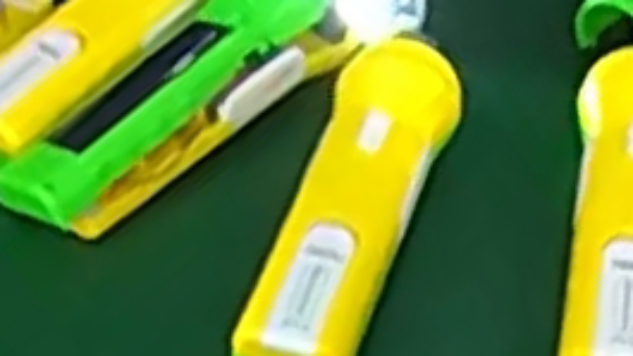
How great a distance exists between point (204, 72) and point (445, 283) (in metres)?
0.14

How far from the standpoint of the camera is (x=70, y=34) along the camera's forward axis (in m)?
0.66

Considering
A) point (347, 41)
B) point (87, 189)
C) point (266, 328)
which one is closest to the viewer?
point (266, 328)

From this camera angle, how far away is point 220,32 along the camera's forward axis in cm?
66.6

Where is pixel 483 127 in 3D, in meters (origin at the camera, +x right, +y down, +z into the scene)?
(0.077, -0.023, 0.699)

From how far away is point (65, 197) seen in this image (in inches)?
23.68

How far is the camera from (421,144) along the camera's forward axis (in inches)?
24.35

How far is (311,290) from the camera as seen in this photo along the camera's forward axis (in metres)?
0.56

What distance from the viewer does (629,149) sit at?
0.61 m

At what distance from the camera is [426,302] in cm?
65.1

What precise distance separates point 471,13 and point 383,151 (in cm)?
15.9

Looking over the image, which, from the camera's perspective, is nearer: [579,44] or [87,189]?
[87,189]

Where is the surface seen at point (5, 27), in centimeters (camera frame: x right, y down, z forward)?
(-13.6, -6.6, 68.5)

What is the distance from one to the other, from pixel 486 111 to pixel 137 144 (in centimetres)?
17.3

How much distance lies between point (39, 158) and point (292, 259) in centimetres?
11.6

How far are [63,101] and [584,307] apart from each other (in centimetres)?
23.5

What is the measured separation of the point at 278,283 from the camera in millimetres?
558

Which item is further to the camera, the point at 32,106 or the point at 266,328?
the point at 32,106

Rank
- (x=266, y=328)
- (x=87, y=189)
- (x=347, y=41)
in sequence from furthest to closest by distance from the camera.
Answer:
(x=347, y=41) > (x=87, y=189) > (x=266, y=328)

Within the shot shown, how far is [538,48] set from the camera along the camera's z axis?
2.410ft

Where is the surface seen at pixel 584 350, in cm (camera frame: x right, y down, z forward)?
(9.7, 6.2, 54.7)

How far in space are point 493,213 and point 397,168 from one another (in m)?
0.09

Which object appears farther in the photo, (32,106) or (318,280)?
(32,106)
